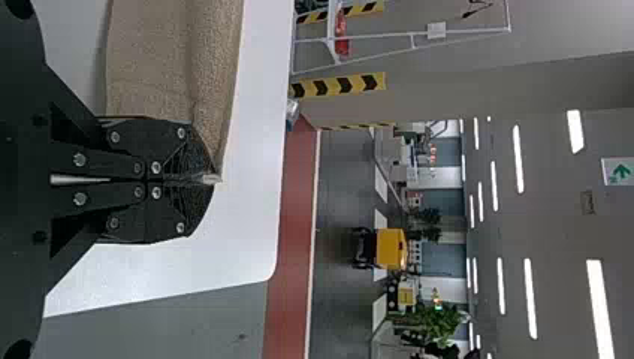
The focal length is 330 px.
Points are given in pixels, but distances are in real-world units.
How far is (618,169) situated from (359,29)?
230.1cm

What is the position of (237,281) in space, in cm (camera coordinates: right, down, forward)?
(-13.0, 15.9, 49.6)

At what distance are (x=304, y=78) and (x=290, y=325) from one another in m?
2.000

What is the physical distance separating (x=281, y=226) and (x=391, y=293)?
21.530ft

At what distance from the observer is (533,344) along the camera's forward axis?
5.310 meters

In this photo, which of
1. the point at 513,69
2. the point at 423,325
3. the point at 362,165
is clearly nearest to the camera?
the point at 513,69

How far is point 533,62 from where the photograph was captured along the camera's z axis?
2.016 m

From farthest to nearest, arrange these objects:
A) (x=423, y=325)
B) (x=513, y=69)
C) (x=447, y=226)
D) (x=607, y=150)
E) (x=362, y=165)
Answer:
(x=447, y=226) → (x=423, y=325) → (x=362, y=165) → (x=607, y=150) → (x=513, y=69)

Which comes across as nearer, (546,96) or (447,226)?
(546,96)

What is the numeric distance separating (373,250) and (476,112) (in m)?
2.712

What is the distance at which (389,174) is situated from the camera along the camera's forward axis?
849.8 cm

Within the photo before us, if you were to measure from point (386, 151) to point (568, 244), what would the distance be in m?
3.939

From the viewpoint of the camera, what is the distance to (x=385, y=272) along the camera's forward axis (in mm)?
7858

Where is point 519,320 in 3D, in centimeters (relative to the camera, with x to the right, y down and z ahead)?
(372.1, 268.9, 605.6)

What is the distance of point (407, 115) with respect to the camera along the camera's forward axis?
2846 mm

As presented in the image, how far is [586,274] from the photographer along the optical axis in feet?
11.452

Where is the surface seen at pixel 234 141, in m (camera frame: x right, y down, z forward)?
(-0.136, -0.057, 0.502)

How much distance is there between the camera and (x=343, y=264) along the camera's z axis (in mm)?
4316

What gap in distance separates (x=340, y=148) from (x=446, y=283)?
36.835ft

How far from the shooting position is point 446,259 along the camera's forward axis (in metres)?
13.516

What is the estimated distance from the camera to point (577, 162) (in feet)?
11.881

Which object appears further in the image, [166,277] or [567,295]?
[567,295]
